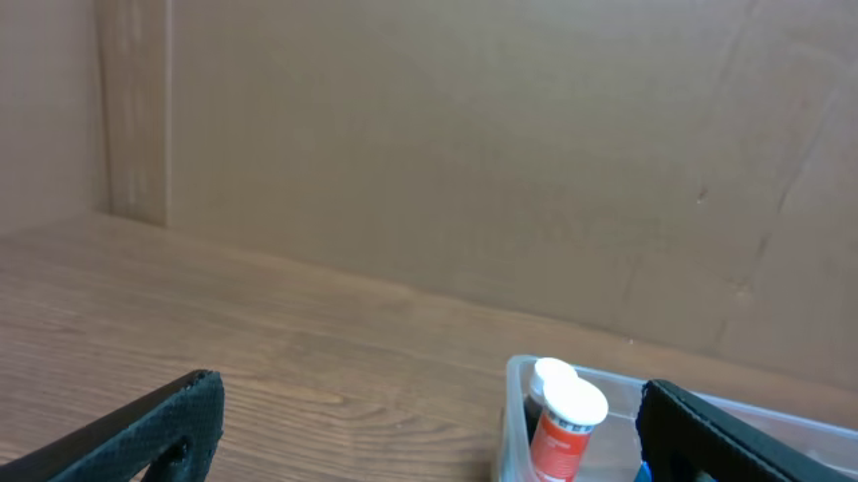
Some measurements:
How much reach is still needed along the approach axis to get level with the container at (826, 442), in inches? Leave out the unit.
6.4

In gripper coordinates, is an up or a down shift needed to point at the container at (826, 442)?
down

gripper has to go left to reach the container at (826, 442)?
no

